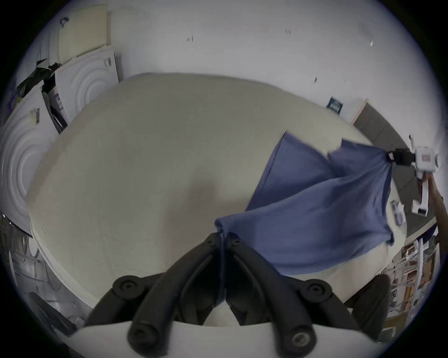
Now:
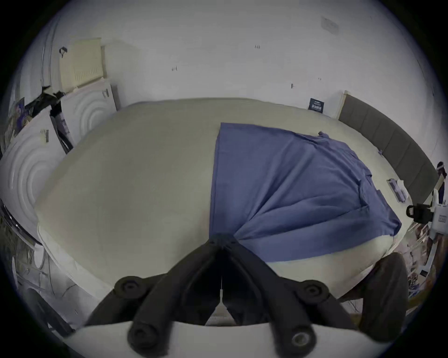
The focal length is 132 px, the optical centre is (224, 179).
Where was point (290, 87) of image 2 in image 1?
[313, 82]
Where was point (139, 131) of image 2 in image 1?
[145, 110]
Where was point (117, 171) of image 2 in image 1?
[117, 167]
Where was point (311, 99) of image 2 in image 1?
[332, 98]
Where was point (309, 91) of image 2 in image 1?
[331, 90]
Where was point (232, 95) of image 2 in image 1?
[251, 77]
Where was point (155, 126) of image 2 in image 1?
[165, 105]
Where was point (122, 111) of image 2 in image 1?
[125, 83]
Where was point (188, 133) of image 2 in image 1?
[208, 120]
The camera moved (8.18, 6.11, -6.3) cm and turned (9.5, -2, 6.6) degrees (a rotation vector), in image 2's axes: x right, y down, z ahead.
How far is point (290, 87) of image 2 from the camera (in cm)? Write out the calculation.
In image 1: (313, 82)
Lens distortion: too large to triangulate
Depth ≈ 86.2 cm
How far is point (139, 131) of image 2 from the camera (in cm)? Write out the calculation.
In image 1: (145, 110)
Lens distortion: too large to triangulate
Depth ≈ 46.1 cm
